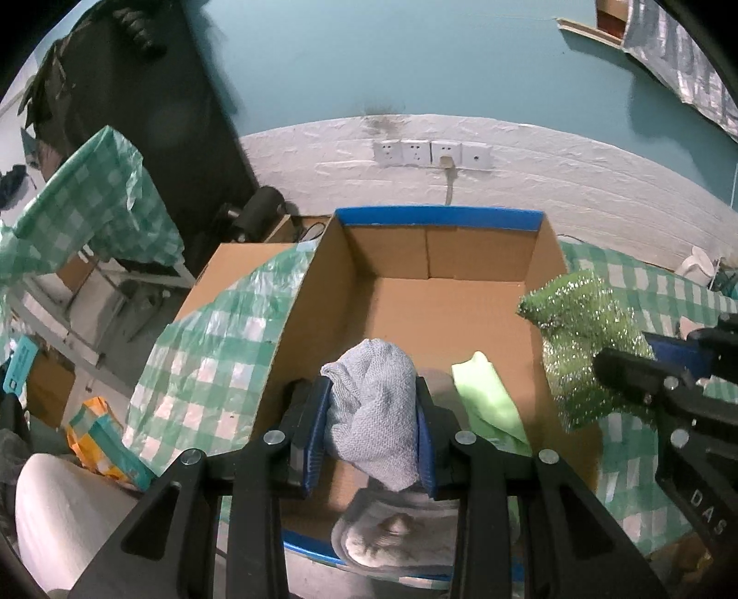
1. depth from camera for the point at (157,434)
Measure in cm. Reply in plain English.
The z-distance from the camera to the point at (157,434) is 28.0 cm.
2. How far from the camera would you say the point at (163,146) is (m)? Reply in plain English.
The distance between the lens and the point at (163,146) is 0.539 m.
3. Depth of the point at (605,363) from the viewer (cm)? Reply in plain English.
Along the camera's viewing axis, the point at (605,363) is 8.9 cm out.
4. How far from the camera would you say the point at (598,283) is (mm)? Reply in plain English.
The point at (598,283) sits 93 mm from the camera.
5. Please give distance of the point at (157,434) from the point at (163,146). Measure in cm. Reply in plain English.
Straight-line distance, the point at (157,434) to the point at (163,146): 73.9 cm.
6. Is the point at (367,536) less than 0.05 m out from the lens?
no
